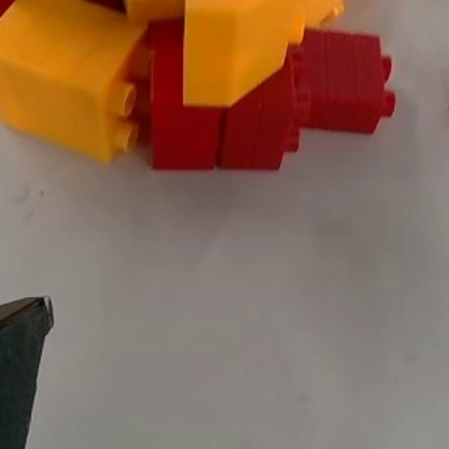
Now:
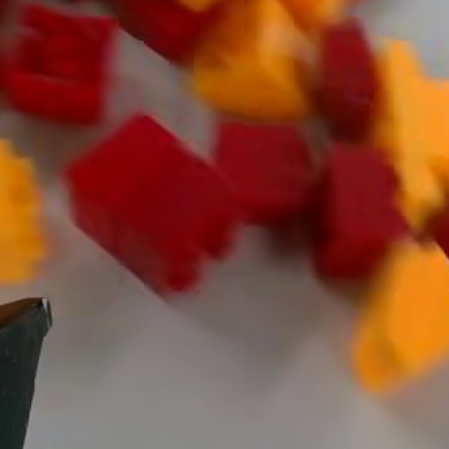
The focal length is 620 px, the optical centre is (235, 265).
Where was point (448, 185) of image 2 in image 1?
moved
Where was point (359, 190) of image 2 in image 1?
moved
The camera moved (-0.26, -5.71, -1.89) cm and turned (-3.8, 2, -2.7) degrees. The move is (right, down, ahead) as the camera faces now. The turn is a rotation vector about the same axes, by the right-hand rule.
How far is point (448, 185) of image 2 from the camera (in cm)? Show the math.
In image 1: it moved, so can't triangulate
Depth by eye ~ 20.5 cm
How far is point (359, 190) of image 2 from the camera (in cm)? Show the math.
In image 1: it moved, so can't triangulate
Depth by eye ~ 18.3 cm
